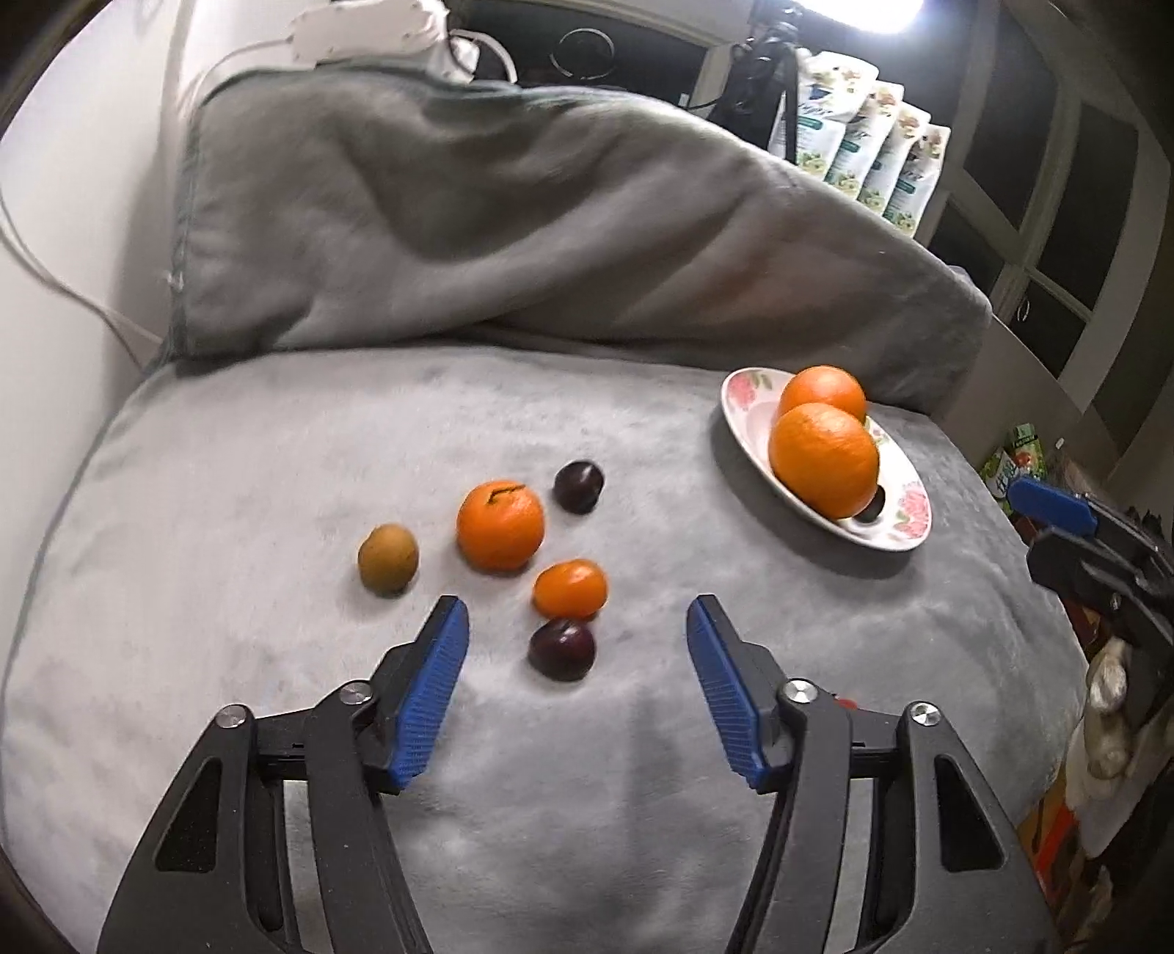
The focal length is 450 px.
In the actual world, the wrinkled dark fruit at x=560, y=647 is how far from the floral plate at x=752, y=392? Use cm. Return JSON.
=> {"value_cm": 24.2}
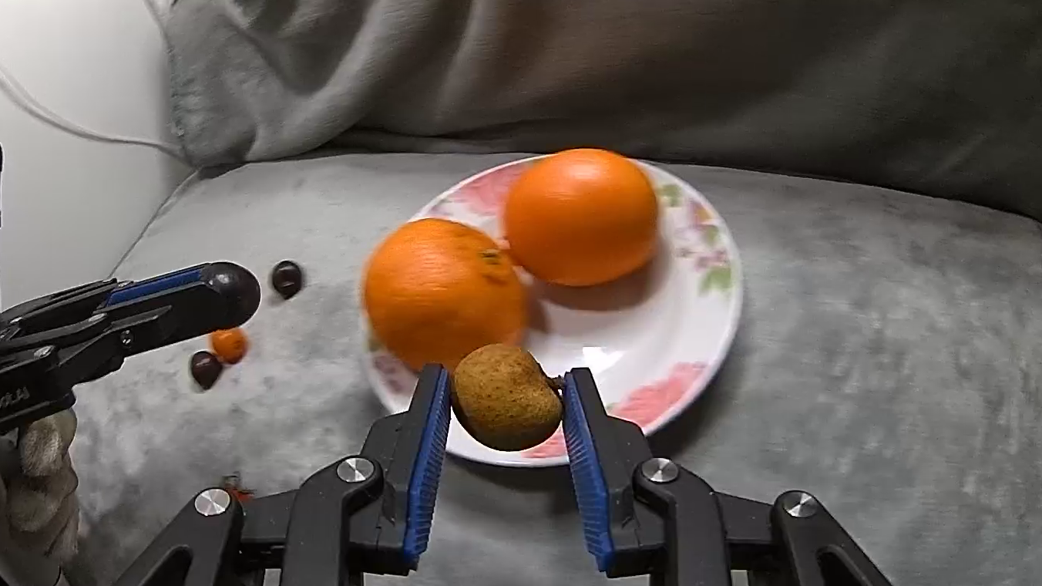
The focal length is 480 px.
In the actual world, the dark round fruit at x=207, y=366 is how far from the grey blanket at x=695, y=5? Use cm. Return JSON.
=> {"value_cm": 35.6}
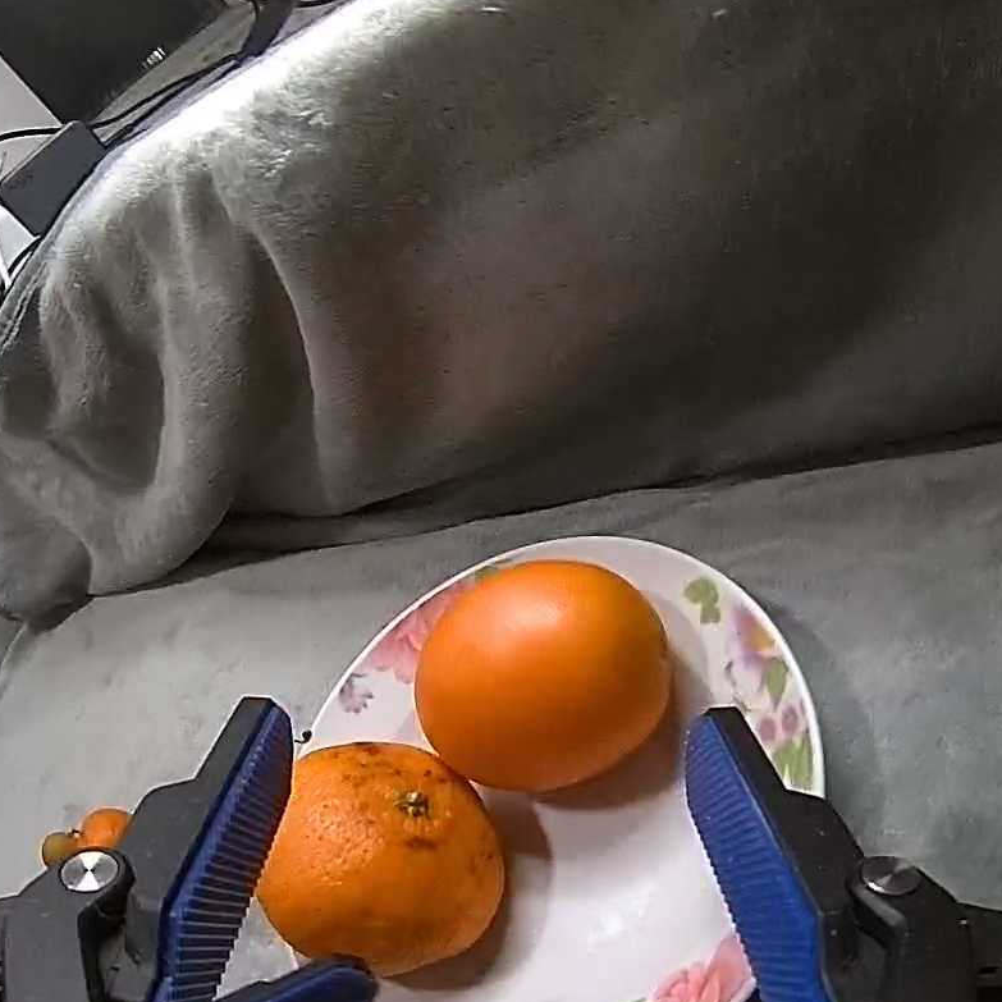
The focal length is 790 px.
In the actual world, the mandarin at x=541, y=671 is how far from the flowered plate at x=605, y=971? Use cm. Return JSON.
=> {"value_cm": 8.7}
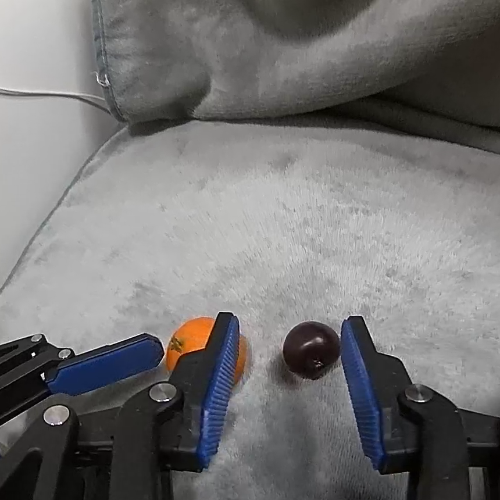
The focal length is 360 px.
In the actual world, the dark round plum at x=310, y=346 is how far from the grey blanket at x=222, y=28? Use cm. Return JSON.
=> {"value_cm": 21.5}
